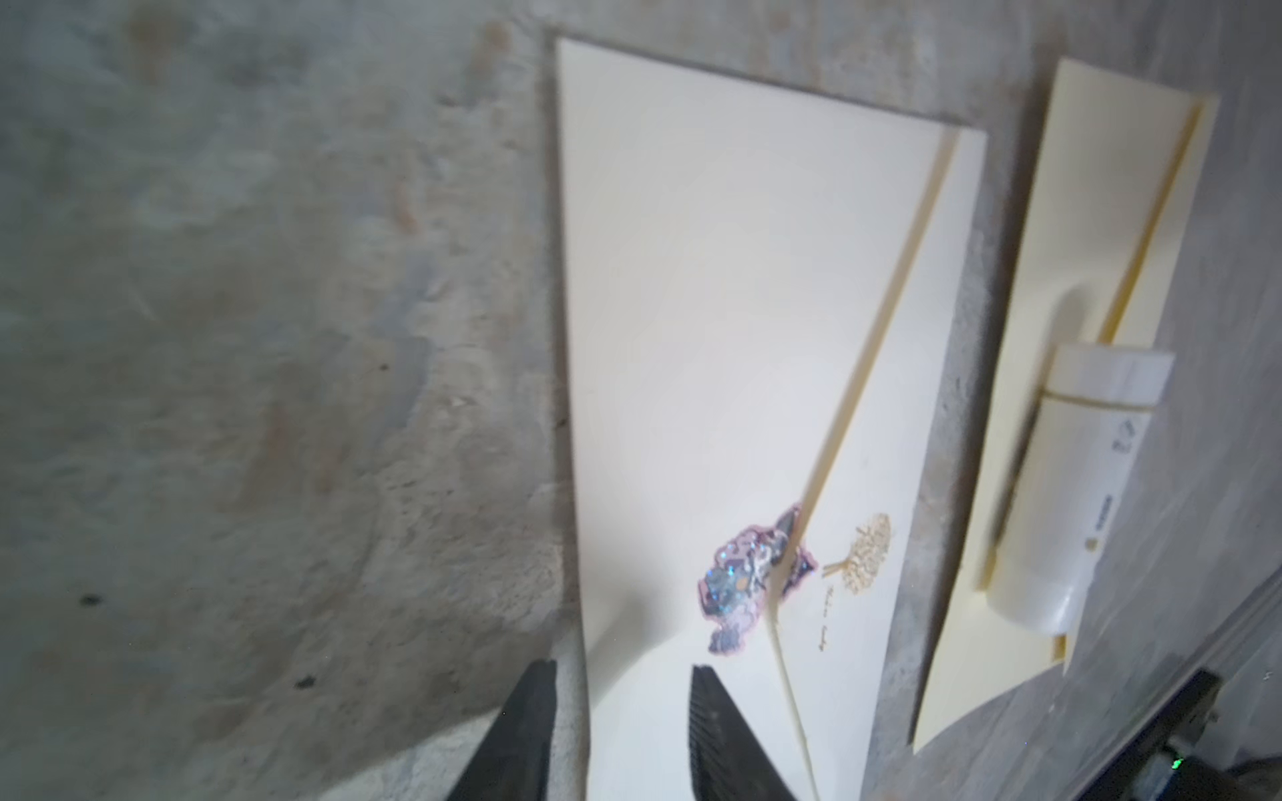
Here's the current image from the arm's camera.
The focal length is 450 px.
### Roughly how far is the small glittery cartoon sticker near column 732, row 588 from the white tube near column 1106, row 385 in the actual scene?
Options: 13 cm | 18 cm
13 cm

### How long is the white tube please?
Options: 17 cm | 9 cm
9 cm

